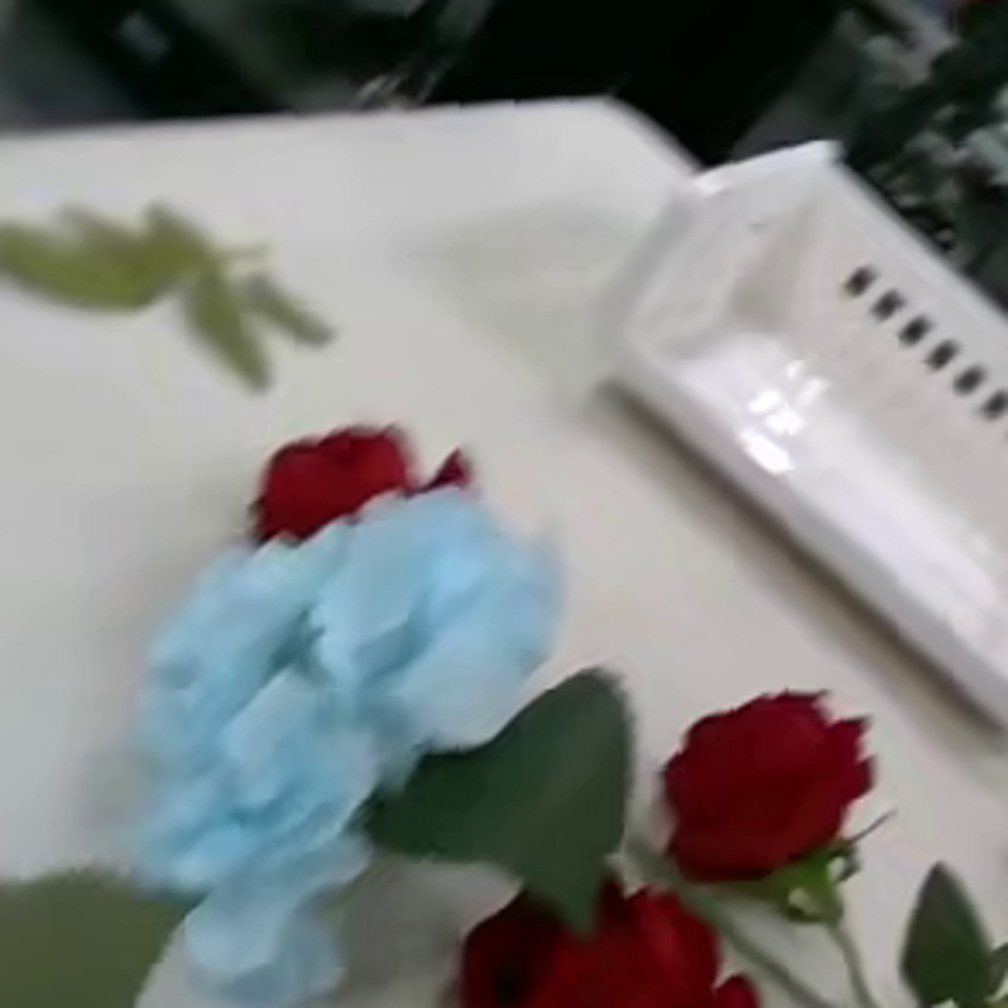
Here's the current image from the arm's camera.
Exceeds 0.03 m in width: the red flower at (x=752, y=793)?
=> yes
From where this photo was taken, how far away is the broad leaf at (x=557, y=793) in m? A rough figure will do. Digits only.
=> 0.36
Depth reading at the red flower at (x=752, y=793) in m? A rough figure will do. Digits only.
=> 0.50
